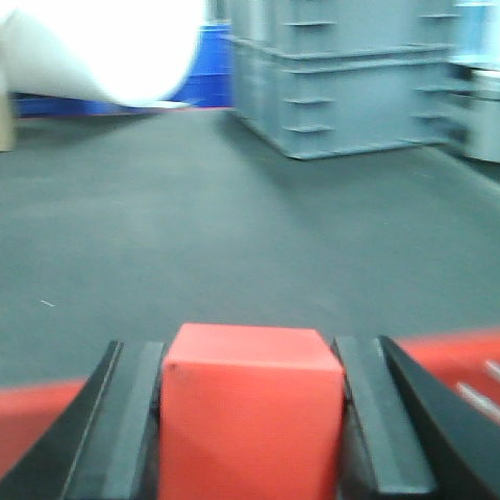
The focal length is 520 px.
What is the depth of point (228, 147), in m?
1.339
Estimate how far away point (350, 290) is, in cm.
70.7
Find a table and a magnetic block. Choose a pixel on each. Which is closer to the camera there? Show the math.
Table: pixel (222, 241), depth ≈ 84.8 cm
Magnetic block: pixel (251, 401), depth ≈ 9.2 cm
Comparison: 9.2 < 84.8
Closer to the camera: magnetic block
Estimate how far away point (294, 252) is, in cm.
80.6
